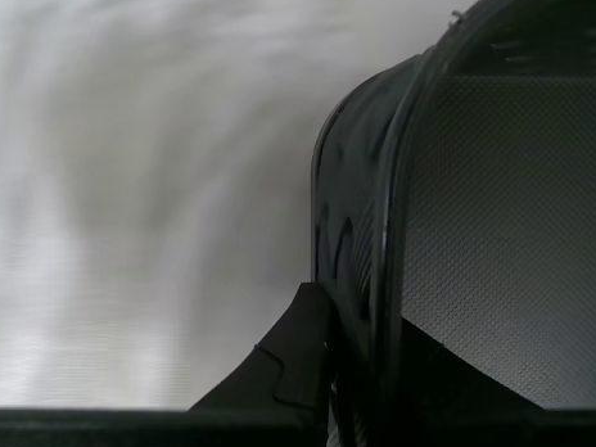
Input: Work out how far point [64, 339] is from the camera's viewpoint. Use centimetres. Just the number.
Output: 12.2
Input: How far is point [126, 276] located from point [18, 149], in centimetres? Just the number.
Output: 3.8
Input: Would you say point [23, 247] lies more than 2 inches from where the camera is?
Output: Yep
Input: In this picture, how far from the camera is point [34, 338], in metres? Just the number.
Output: 0.120
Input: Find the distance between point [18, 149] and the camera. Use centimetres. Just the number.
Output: 11.2
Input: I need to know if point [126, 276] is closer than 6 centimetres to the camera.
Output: Nope
